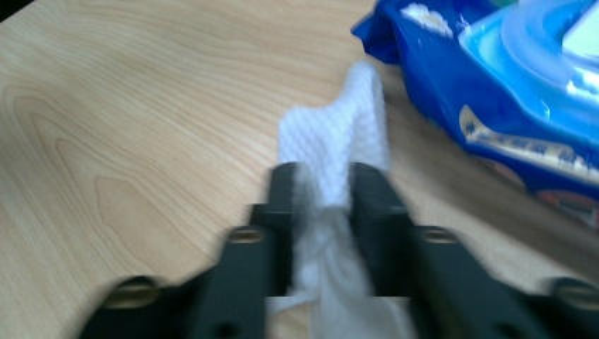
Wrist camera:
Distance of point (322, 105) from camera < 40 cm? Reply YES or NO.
YES.
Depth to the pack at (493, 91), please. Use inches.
~4.5 in.
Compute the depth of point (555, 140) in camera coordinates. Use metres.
~0.097 m.
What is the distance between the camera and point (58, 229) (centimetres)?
~16.4 cm.
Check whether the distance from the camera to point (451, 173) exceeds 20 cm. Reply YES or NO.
NO.
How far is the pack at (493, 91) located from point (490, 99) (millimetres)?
~5 mm.
